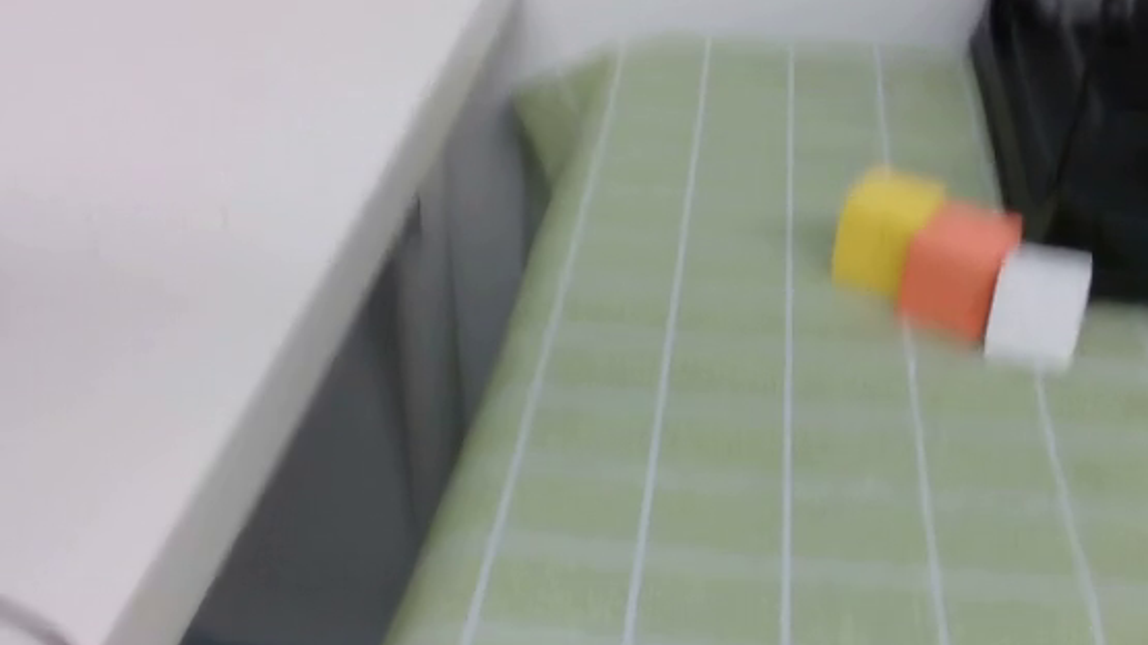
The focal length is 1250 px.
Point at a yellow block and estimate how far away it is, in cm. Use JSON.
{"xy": [890, 205], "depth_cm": 52.0}
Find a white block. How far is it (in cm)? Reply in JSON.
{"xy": [1041, 294], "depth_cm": 48.3}
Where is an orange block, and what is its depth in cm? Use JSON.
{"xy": [958, 251], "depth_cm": 49.6}
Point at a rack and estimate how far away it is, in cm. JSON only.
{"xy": [1109, 170], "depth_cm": 55.9}
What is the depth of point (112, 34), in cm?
67.1
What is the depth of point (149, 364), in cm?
44.9
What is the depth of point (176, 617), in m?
0.380
